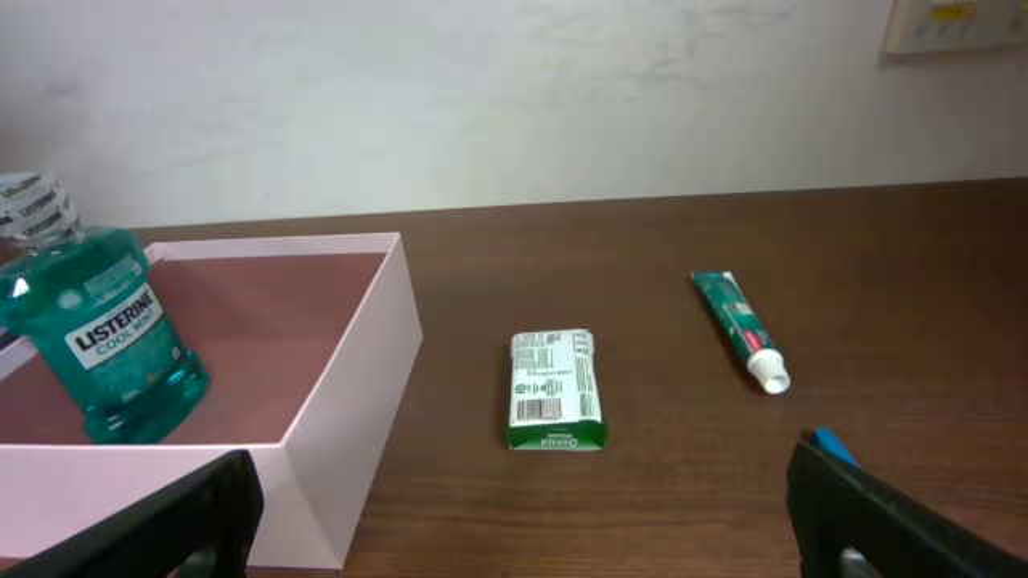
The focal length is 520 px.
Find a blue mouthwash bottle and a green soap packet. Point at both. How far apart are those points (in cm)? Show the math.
Blue mouthwash bottle: pixel (81, 304), depth ~ 29.0 cm
Green soap packet: pixel (554, 423), depth ~ 29.1 cm
Difference across the image ~ 27.4 cm
Depth difference = 29.1 - 29.0 = 0.1 cm
Distance = sqrt(difference across the image**2 + depth difference**2) = sqrt(27.4**2 + 0.1**2) = 27.4 cm
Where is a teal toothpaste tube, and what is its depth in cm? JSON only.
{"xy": [715, 281], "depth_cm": 42.0}
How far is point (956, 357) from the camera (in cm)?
34.5
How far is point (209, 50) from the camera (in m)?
0.55
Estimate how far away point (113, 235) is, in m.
0.31
